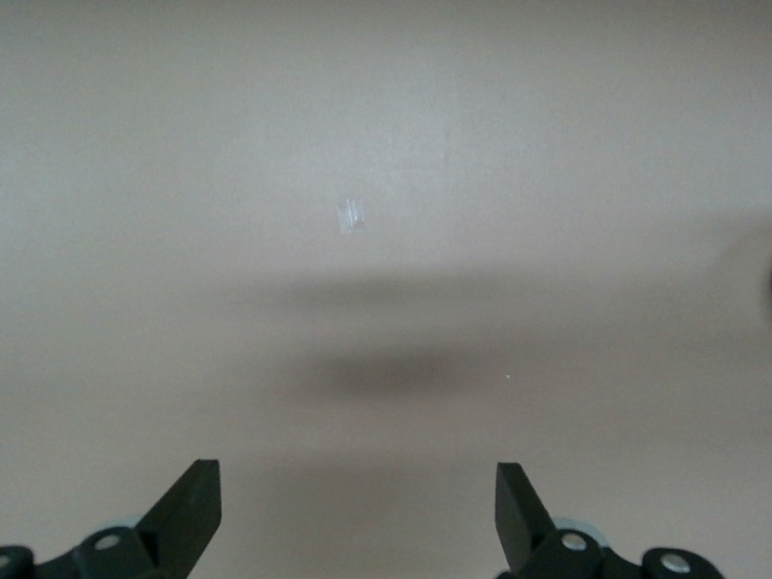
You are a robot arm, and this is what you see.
Distance from the end of the fingers to the small pale scuff at pixel (351, 216), please. I need it in centimetres. Answer in a sentence.
Answer:
I estimate 30.4cm.
